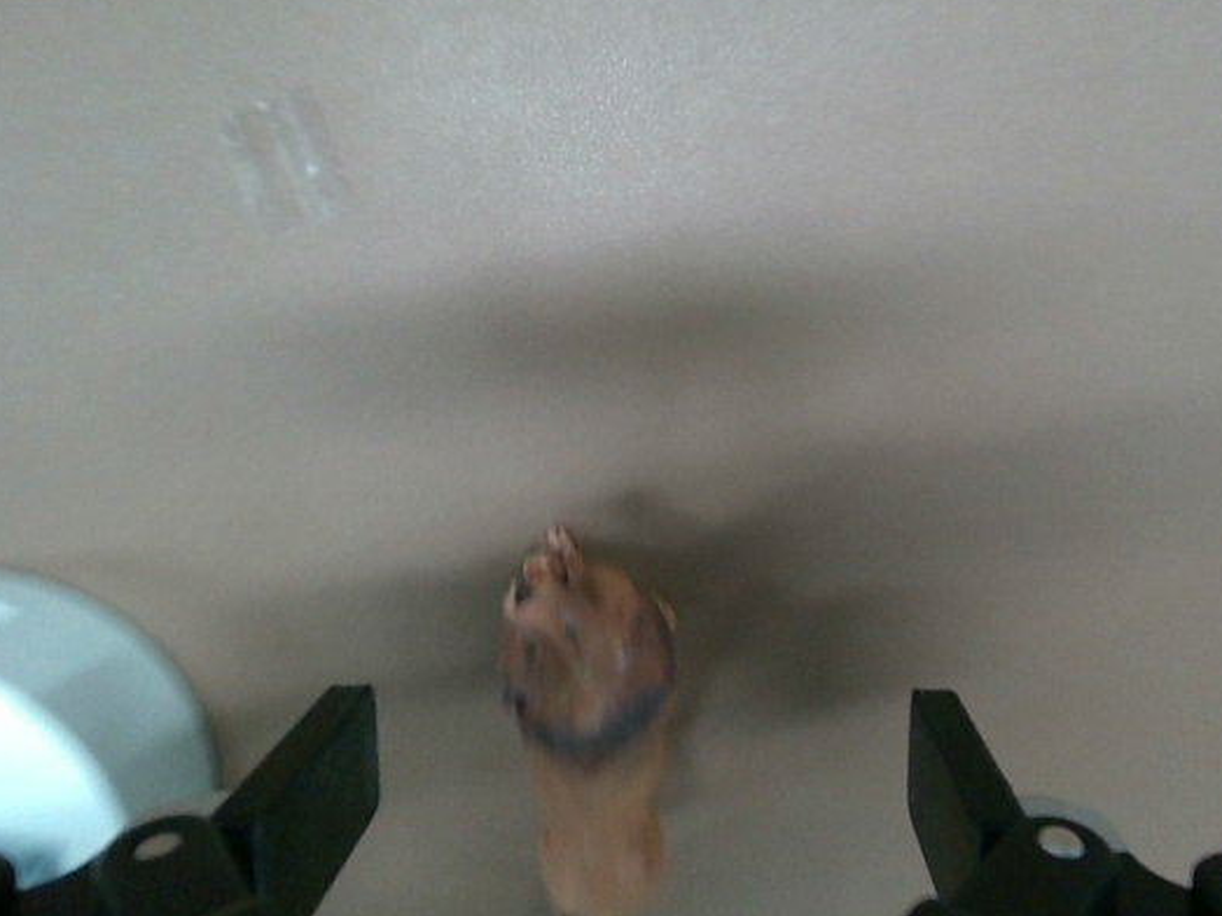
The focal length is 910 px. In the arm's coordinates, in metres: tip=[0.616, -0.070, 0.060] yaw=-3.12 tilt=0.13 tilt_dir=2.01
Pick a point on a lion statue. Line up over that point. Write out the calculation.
Lion statue: at (585, 723)
Going straight down, the gripper lands at: (646, 697)
Error right in the image ≈ -0.011 m
Error up in the image ≈ -0.002 m
Image right, in the arm's axes = (cos(yaw), sin(yaw)) = (cos(-3.12), sin(-3.12)) = (-1.000, -0.022)
Image up, in the arm's axes = (-sin(yaw), cos(yaw)) = (0.022, -1.000)
Move = error right × image right + error up × image up = -0.011 × (-1.000, -0.022) + (-0.002) × (0.022, -1.000) = (0.011, 0.002) m
Target = tip + move = (0.616, -0.070) + (0.011, 0.002) = (0.627, -0.068) m
Distance to move = √(0.011² + 0.002²) = 0.011 m
Lined up before the move (within 0.02 m)? 0.011 < 0.02, so yes
